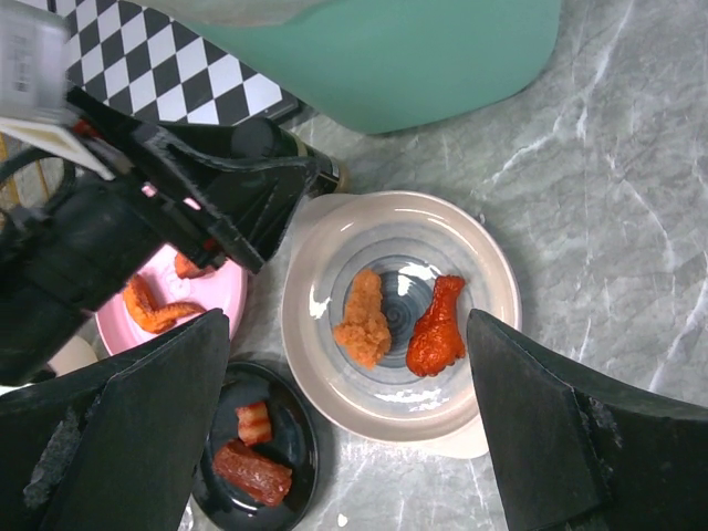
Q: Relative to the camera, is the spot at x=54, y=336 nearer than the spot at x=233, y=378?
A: Yes.
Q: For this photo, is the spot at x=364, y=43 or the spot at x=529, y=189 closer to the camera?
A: spot at x=364, y=43
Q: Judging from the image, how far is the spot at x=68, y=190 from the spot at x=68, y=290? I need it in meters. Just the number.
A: 0.049
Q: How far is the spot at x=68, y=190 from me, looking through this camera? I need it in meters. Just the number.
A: 0.211
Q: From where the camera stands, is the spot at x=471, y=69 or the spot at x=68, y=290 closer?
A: spot at x=68, y=290
